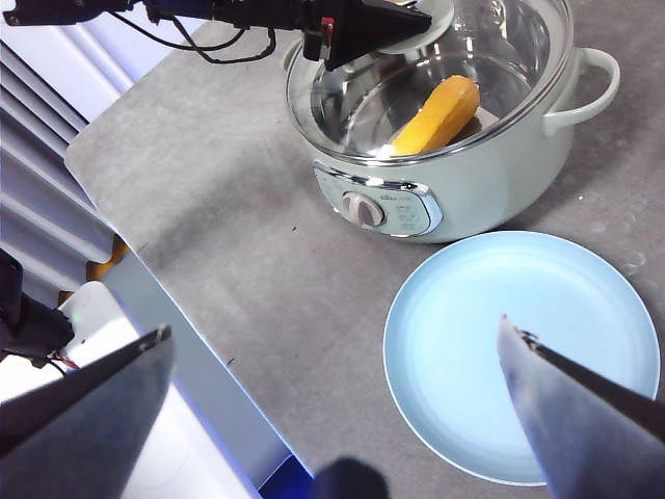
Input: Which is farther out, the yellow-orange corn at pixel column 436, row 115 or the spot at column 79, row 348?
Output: The spot at column 79, row 348
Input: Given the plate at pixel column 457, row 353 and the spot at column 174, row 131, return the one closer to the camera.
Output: The plate at pixel column 457, row 353
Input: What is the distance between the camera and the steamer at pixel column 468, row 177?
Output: 35.4 cm
